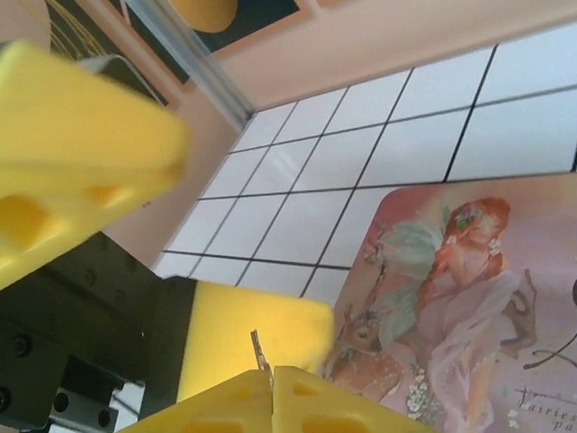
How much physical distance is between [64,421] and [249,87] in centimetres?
72.3

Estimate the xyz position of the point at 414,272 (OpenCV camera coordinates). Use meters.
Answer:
(0.071, 0.032, 0.255)

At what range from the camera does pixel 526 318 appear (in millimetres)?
204

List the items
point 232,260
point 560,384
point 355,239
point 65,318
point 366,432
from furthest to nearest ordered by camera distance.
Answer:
1. point 232,260
2. point 355,239
3. point 560,384
4. point 65,318
5. point 366,432

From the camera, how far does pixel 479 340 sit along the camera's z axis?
210 mm

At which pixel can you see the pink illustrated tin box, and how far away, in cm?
[486, 293], 22.2 cm

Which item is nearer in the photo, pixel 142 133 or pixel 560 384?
pixel 142 133

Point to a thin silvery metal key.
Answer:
(258, 351)

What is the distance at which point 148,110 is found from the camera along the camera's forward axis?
3.11 inches

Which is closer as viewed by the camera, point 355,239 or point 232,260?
point 355,239

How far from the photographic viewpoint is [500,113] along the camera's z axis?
0.424 m

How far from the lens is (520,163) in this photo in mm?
372

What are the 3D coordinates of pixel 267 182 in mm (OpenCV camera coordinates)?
(-28, -44, 593)

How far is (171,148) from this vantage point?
0.076 meters

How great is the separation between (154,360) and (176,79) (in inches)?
26.85

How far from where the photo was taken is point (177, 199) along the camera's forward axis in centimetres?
72.2

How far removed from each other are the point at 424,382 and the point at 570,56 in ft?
1.182

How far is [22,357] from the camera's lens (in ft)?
0.387

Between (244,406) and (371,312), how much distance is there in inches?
7.48
